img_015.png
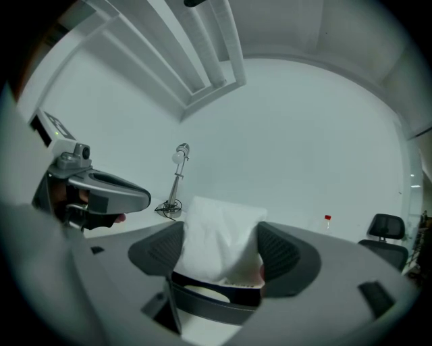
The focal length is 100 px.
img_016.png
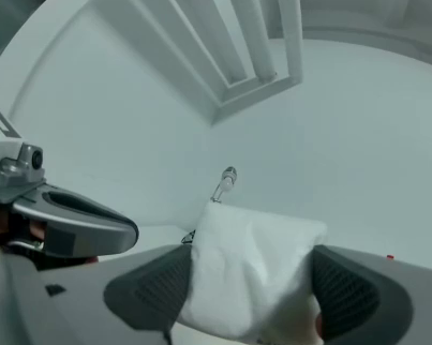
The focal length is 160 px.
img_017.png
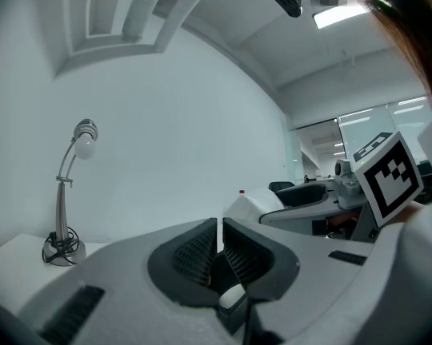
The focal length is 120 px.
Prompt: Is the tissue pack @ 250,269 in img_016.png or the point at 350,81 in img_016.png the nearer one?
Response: the tissue pack @ 250,269 in img_016.png

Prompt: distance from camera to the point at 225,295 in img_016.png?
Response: ~3.3 inches

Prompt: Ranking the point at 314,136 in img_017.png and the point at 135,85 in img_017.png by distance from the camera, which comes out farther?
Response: the point at 314,136 in img_017.png

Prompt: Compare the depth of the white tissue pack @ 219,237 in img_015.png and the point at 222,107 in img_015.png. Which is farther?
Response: the point at 222,107 in img_015.png

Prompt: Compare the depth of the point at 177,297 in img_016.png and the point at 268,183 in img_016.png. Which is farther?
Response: the point at 268,183 in img_016.png

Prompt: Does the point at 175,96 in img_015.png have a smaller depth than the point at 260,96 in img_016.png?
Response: yes

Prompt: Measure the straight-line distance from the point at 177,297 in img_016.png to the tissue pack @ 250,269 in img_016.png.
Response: ~1.7 inches

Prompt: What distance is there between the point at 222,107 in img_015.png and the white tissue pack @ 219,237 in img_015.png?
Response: ~34.6 inches

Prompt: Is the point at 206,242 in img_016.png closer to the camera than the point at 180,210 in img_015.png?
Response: yes

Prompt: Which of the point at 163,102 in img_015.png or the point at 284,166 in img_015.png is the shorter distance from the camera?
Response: the point at 284,166 in img_015.png

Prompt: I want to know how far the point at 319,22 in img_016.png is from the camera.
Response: ~40.9 inches

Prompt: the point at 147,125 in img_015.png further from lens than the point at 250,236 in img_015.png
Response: yes

